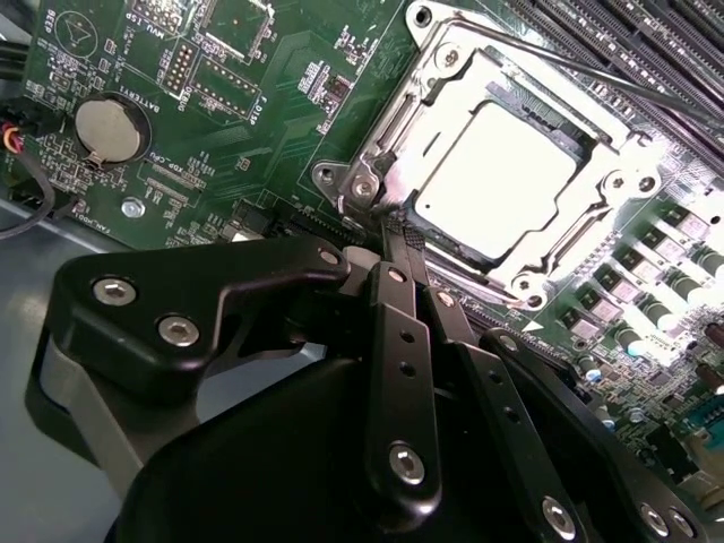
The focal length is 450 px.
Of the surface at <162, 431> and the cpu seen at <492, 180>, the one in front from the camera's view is the surface at <162, 431>.
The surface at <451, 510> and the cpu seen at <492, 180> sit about 0.104 m from each other.
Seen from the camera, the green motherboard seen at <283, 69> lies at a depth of 0.136 m.
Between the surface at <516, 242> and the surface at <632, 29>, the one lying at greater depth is the surface at <516, 242>.
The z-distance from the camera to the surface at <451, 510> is 0.068 m.
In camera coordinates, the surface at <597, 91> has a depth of 0.137 m.
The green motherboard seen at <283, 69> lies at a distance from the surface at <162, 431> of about 0.110 m.
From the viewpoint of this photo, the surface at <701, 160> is 0.147 m away.
